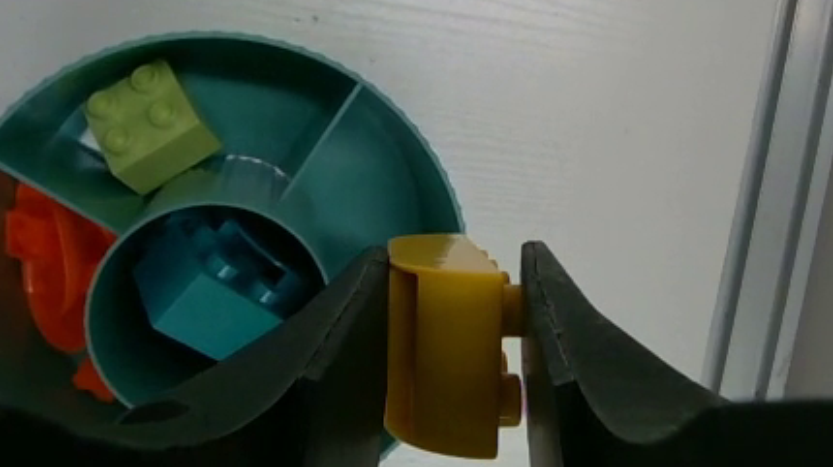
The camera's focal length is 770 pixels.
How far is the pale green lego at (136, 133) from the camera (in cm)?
23.9
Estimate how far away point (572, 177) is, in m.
0.349
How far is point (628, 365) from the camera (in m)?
0.086
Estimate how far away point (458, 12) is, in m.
0.325
